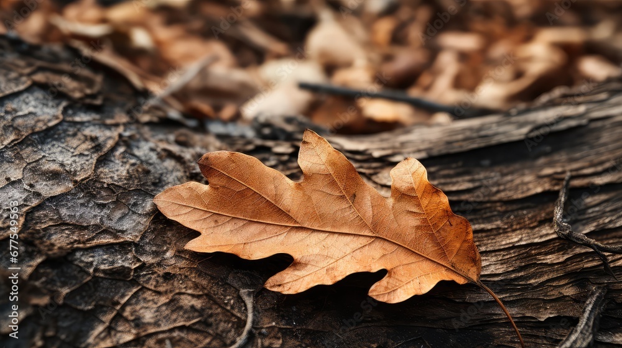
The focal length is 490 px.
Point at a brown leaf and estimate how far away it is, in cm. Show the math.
Pixel: (326, 222)
Opposite edges: (162, 192), (478, 252)
Size in pixels = √((478 − 162)² + (252 − 192)²) = 322 px
Real size ≈ 9.7 cm
Distance from the camera = focal length × real size ÷ size in pixels = 490 × 9.7 ÷ 322 = 14.8 cm
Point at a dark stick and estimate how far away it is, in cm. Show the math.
Pixel: (395, 97)
Opposite edges: (298, 84), (492, 112)
Size in pixels = √((492 − 298)² + (112 − 84)²) = 196 px
Real size ≈ 11.3 cm
Distance from the camera = focal length × real size ÷ size in pixels = 490 × 11.3 ÷ 196 = 28.2 cm
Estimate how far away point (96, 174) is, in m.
0.16
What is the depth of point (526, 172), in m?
0.19
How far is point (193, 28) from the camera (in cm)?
31.6
